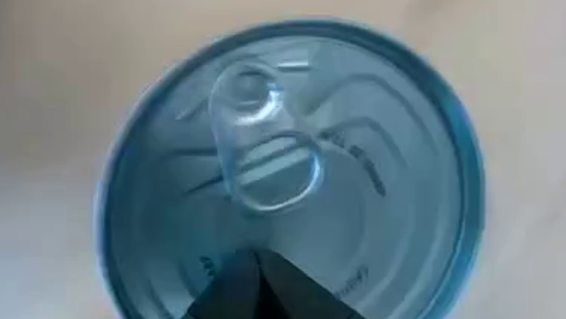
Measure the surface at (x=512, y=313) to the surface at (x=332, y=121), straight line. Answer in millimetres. Looks like 81 millimetres.
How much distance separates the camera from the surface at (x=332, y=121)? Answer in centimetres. Estimated at 12 centimetres.
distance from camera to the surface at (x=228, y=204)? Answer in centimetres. I'd say 11 centimetres.
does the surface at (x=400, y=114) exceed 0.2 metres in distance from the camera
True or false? False
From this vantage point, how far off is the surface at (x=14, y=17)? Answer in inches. About 4 inches from the camera.
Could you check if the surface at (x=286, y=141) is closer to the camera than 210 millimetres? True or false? True
